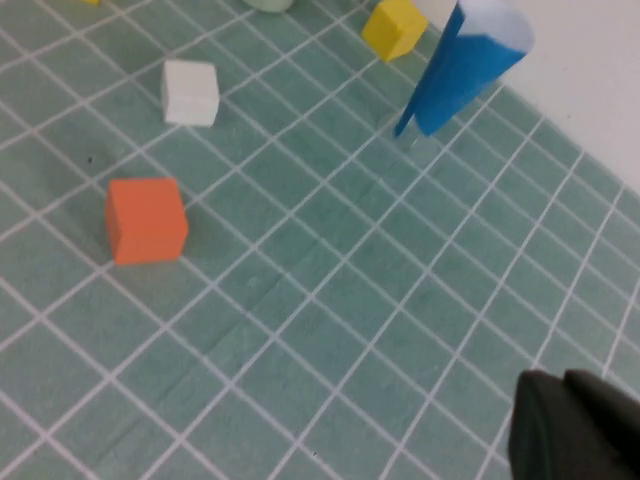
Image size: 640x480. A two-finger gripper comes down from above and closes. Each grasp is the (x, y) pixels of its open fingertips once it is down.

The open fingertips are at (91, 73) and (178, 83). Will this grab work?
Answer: No

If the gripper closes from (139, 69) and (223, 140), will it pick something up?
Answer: Yes

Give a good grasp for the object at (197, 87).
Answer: [[143, 96], [225, 104]]

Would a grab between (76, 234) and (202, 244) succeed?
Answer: Yes

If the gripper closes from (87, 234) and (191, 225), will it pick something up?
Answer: Yes

